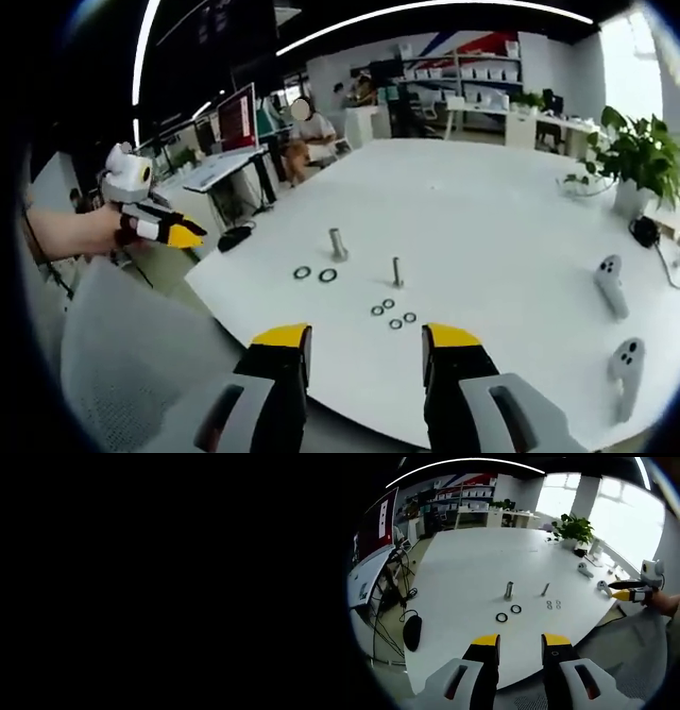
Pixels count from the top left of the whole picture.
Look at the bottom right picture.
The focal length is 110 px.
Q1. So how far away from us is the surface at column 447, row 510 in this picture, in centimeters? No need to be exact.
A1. 323 centimeters

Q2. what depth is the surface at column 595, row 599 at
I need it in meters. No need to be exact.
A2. 0.47 meters

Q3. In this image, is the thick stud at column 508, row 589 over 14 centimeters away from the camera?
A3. yes

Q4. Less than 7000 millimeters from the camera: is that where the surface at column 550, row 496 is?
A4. yes

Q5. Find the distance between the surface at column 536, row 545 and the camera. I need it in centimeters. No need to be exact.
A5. 82 centimeters

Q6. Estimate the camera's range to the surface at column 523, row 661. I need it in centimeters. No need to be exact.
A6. 23 centimeters

